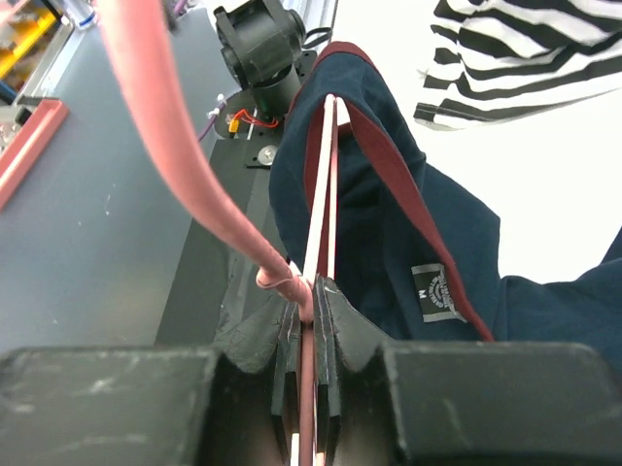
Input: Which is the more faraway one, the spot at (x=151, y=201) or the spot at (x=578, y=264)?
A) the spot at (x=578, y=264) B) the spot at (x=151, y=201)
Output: B) the spot at (x=151, y=201)
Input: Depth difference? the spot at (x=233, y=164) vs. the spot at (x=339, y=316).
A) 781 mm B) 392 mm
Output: B) 392 mm
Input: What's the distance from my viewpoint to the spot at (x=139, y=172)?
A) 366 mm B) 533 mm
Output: B) 533 mm
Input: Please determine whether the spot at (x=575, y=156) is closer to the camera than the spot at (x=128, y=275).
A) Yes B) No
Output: A) Yes
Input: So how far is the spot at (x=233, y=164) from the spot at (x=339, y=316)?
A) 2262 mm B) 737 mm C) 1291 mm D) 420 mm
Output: D) 420 mm
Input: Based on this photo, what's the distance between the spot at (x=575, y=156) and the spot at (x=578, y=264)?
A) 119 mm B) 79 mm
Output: A) 119 mm
